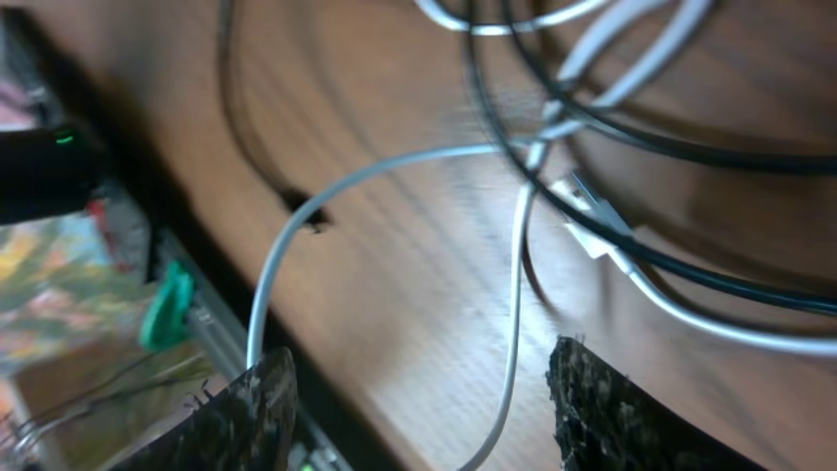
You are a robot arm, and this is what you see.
**Question:** Test item: indicate whether the black rail is located left or right of the gripper.
**Answer:** Left

**Question:** Left or right of the claw is the green clip?
**Answer:** Left

